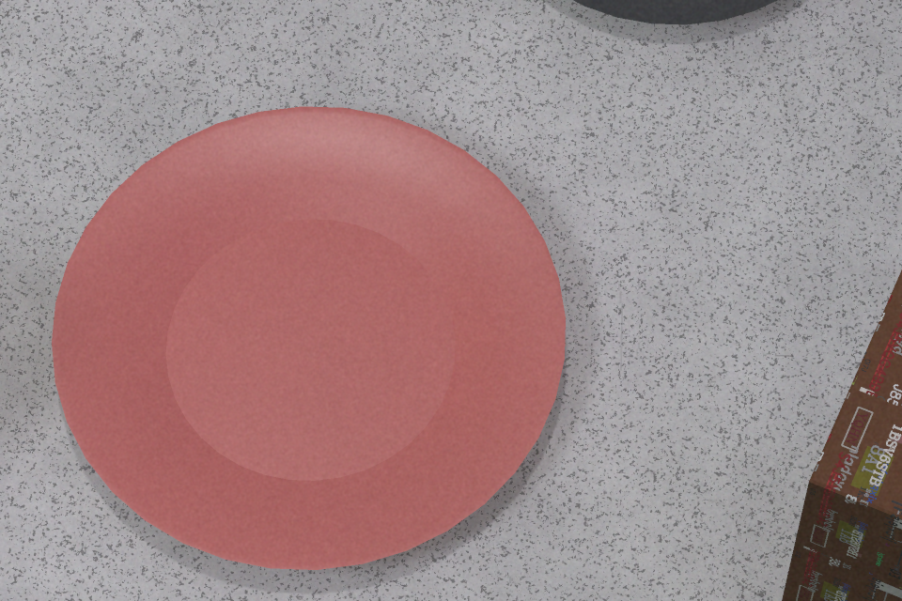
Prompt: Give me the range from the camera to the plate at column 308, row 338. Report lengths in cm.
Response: 127 centimetres.

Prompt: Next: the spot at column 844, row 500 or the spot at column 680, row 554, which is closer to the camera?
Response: The spot at column 844, row 500.

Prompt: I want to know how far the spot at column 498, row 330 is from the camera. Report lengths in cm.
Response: 126 centimetres.

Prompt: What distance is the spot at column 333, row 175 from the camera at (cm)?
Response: 129 centimetres.

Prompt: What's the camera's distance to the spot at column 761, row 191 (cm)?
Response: 130 centimetres.

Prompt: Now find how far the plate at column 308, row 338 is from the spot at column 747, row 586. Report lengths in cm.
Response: 19 centimetres.

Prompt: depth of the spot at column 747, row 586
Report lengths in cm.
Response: 122 centimetres.

